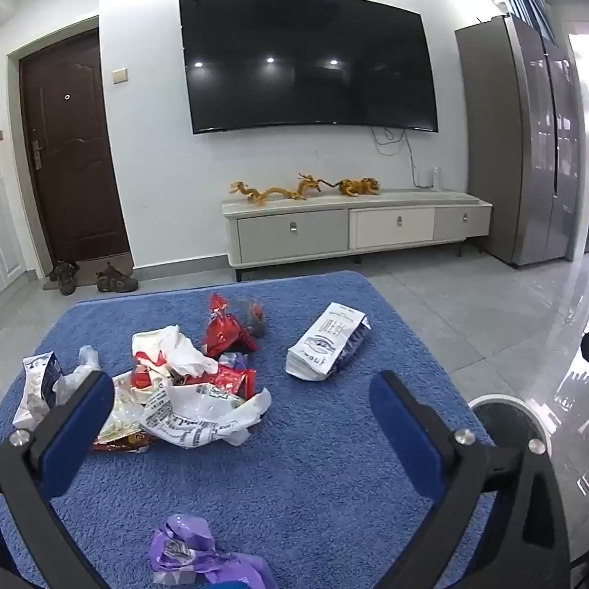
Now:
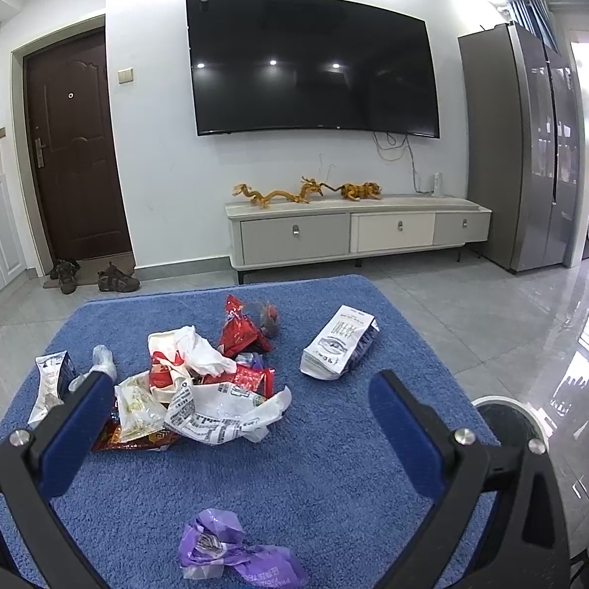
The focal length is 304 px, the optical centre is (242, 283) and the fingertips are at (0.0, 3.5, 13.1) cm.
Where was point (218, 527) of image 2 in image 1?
[186, 533]
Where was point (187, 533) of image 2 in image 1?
[156, 537]
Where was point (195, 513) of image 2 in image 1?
[167, 517]
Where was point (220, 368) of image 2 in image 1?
[200, 368]
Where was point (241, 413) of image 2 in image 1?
[219, 416]
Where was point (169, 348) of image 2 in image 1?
[151, 348]
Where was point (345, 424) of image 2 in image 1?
[330, 428]
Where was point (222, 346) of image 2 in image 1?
[205, 346]
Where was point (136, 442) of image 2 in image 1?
[115, 443]
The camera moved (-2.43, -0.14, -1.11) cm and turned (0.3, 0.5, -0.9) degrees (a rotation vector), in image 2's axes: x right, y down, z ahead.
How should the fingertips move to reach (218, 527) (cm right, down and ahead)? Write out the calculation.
In image 1: (186, 533)
Lens distortion: too large to triangulate
Depth ≈ 15.5 cm
Right of the camera ≈ -1.6 cm
Down from the camera ≈ 16.4 cm
From the fingertips = (right, down, depth) - fingertips = (-1.6, 16.4, 15.5) - (0.0, 3.5, 13.1) = (-1.6, 12.9, 2.4) cm
Between the fingers? no
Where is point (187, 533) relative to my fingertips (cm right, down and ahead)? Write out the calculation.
In image 1: (156, 537)
Lens distortion: too large to triangulate
Depth ≈ 15.9 cm
Right of the camera ≈ -3.9 cm
Down from the camera ≈ 17.8 cm
From the fingertips = (right, down, depth) - fingertips = (-3.9, 17.8, 15.9) - (0.0, 3.5, 13.1) = (-3.9, 14.3, 2.8) cm
Between the fingers? no
